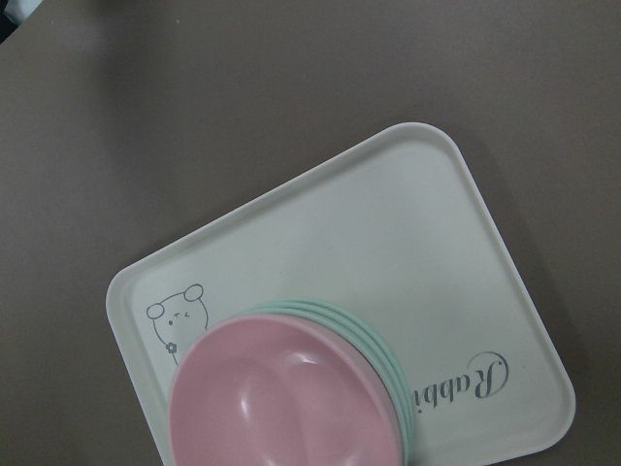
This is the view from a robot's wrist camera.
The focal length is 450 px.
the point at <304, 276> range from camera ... 328 mm
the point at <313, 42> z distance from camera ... 321 mm
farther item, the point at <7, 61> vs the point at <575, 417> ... the point at <7, 61>
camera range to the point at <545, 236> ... 276 mm
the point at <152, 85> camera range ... 367 mm
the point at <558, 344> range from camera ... 275 mm
